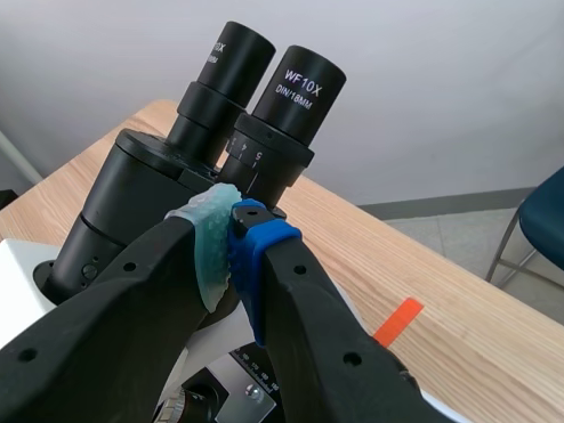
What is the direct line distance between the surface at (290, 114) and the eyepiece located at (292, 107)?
0.1in.
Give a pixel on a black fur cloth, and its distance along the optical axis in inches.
Not in view.
